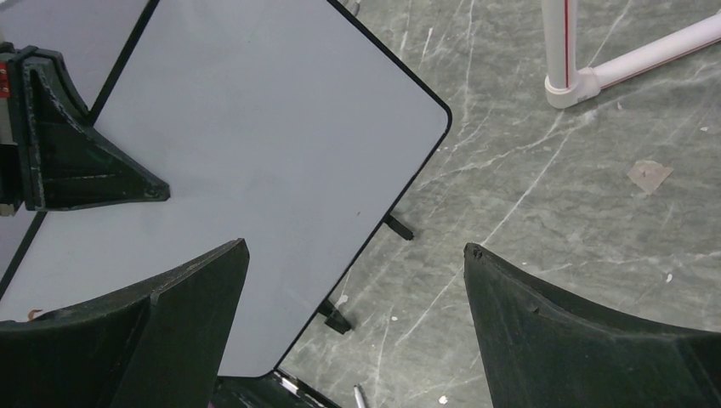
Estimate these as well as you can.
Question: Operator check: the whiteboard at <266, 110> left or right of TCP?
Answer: left

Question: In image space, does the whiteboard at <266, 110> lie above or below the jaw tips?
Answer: above

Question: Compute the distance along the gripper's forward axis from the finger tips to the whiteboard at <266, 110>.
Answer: ~6.9 inches

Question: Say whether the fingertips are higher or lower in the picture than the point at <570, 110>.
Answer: lower

